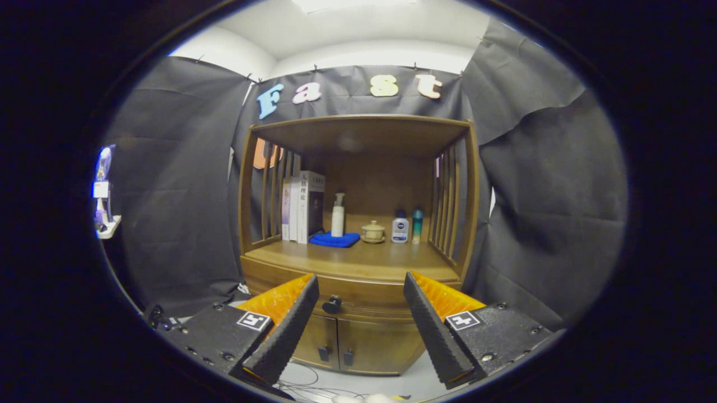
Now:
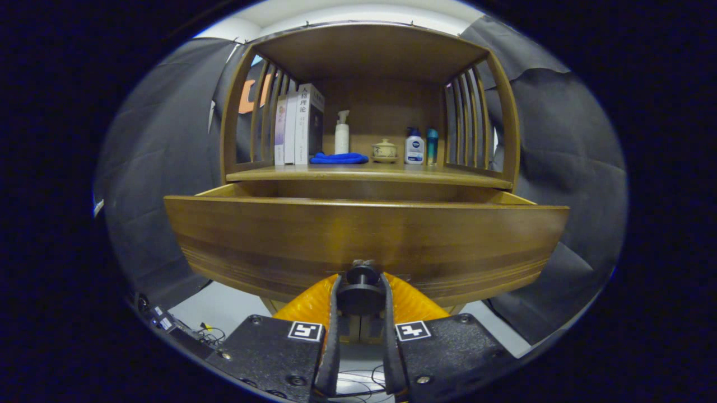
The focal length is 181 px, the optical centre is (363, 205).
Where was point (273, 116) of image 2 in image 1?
[280, 197]
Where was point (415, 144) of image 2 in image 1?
[400, 226]
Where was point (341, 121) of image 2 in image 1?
[338, 203]
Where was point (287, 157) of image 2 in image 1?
[291, 236]
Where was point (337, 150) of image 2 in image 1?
[333, 230]
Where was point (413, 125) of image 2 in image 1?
[401, 205]
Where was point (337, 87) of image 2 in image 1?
[336, 165]
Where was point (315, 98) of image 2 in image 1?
[315, 183]
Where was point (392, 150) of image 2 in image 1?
[378, 233]
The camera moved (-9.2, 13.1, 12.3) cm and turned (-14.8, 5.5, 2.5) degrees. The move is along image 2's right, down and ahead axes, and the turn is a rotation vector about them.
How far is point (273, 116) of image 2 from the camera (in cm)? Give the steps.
Match in image 1: (280, 197)
Lens distortion: too large to triangulate
Estimated depth ≈ 39.3 cm
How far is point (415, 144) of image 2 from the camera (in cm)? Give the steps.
Match in image 1: (400, 226)
Lens distortion: too large to triangulate
Estimated depth ≈ 52.1 cm
